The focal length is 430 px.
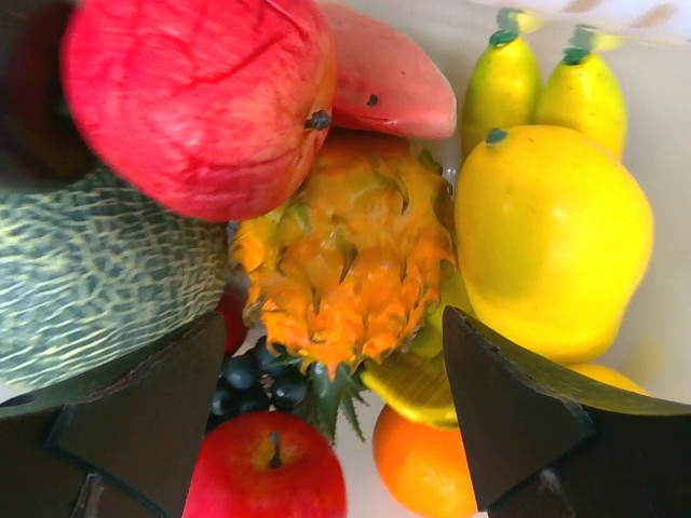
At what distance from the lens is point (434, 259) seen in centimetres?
16.6

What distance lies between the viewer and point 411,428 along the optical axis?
211 mm

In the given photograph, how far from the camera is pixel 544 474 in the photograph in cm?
7.2

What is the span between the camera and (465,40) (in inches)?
7.17

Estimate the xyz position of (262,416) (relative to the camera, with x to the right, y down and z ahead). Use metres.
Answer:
(-0.042, 0.076, 0.211)

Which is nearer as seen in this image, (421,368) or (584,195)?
(584,195)

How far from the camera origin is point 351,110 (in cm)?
14.8

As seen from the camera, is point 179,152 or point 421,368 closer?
point 179,152

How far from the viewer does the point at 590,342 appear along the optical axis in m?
0.160

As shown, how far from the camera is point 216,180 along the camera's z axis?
10.0cm

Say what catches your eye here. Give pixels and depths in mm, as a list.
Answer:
- red fruit [194,97]: 91 mm
- red apple [270,469]: 185 mm
- orange pineapple [346,259]: 149 mm
- yellow fruit [551,232]: 134 mm
- netted melon [97,281]: 141 mm

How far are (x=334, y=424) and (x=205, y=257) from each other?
0.113 metres

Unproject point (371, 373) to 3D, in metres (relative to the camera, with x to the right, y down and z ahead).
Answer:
(0.011, 0.051, 0.195)

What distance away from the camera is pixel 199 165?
9.6 centimetres

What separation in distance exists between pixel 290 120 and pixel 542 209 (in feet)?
0.270

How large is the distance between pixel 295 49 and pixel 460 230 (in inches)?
3.51

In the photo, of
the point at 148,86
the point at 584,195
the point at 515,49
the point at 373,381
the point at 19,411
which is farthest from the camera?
the point at 373,381

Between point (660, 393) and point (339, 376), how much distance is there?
0.134m
